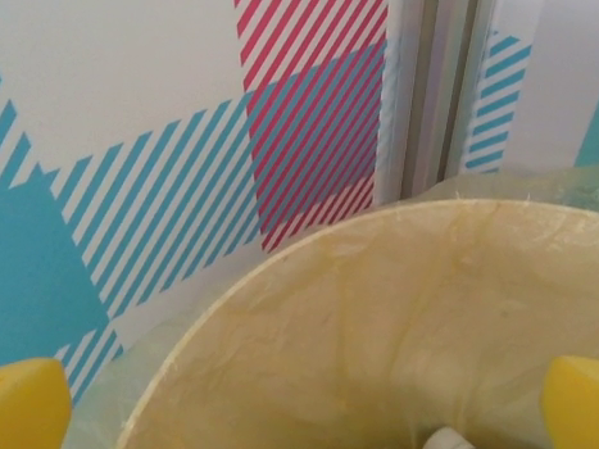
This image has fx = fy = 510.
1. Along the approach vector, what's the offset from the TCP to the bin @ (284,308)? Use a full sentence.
The forward offset of the bin @ (284,308) from the gripper's fingertips along the gripper's pointing direction is 91 mm.
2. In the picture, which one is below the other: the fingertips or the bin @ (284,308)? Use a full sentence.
In the picture, the fingertips are below the bin @ (284,308).
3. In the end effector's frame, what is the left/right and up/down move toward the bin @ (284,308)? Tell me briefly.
It's 7 mm left and 55 mm down.
